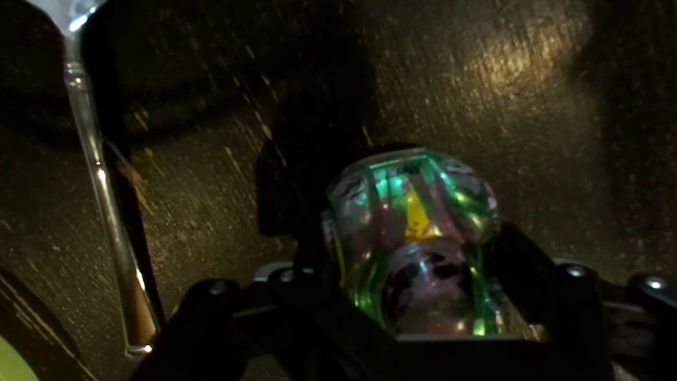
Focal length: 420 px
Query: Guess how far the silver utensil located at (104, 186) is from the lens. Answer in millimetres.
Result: 140 millimetres
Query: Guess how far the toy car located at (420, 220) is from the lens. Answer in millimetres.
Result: 126 millimetres
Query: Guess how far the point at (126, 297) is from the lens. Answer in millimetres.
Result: 160 millimetres
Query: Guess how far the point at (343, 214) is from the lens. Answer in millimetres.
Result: 137 millimetres
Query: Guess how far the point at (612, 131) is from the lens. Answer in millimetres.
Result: 161 millimetres
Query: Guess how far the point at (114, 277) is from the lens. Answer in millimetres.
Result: 160 millimetres
